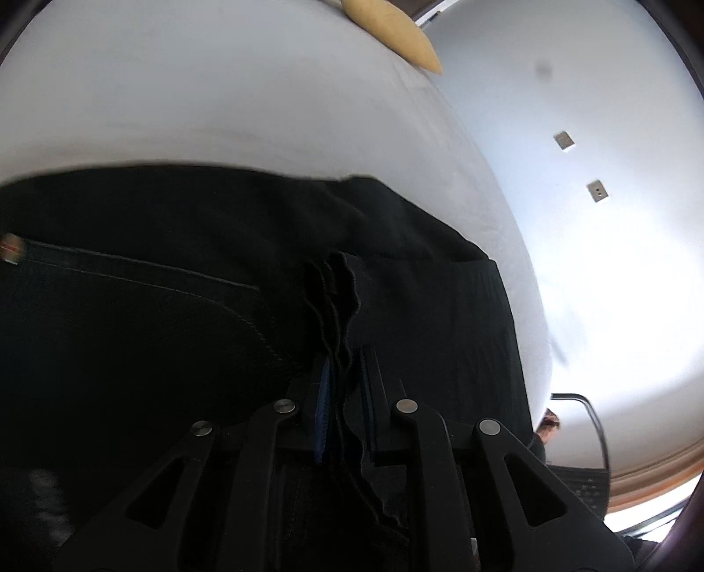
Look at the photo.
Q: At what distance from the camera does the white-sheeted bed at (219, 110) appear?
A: That's 14.8 cm.
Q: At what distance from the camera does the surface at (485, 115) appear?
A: That's 144.3 cm.
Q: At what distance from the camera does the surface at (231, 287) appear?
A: That's 11.0 cm.
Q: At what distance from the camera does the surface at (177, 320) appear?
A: That's 9.1 cm.
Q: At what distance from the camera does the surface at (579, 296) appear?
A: That's 104.4 cm.
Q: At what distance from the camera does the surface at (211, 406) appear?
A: That's 9.0 cm.
